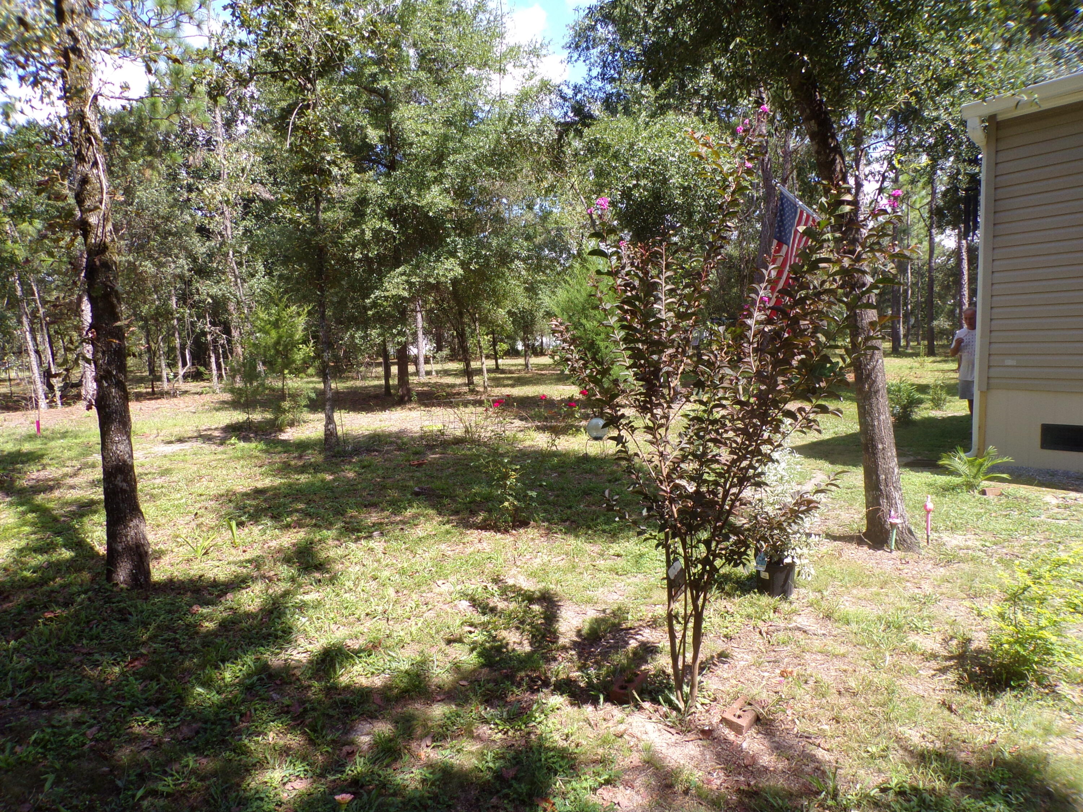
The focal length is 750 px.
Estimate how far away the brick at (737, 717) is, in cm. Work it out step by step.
Edge pixels: (749, 699), (724, 724)
Physical size ≈ 12.6 cm
Size in the image = √((749 − 724)² + (724 − 699)²) = 35 px
Distance = focal length × physical size ÷ size in the image = 750 × 12.6 ÷ 35 = 270.0 cm
